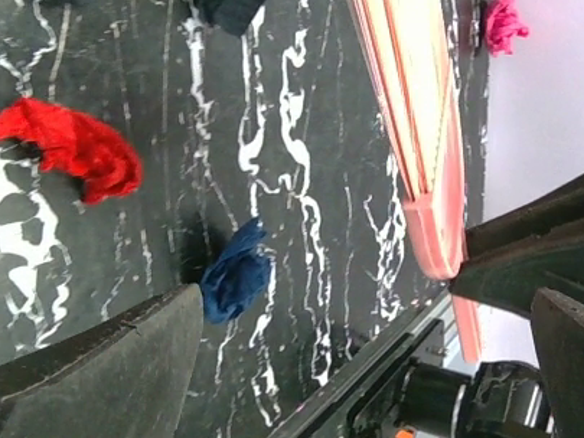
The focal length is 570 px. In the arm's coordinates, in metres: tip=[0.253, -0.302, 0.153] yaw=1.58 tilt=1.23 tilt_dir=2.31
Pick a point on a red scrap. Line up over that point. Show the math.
Red scrap: at (81, 147)
Spot straight below the gripper: (37, 249)
Offset right in the image ≈ 0.011 m
Offset up in the image ≈ 0.036 m
Image right, in the arm's axes = (cos(yaw), sin(yaw)) = (cos(1.58), sin(1.58)) = (-0.009, 1.000)
Image up, in the arm's axes = (-sin(yaw), cos(yaw)) = (-1.000, -0.009)
Move = offset right × image right + offset up × image up = 0.011 × (-0.009, 1.000) + 0.036 × (-1.000, -0.009) = (-0.036, 0.011) m
Goal = tip + move = (0.253, -0.302) + (-0.036, 0.011) = (0.217, -0.291) m
Length of the move = √((-0.036)² + 0.011²) = 0.038 m
Lined up before the move (within 0.02 m)? 0.038 ≥ 0.02, so no
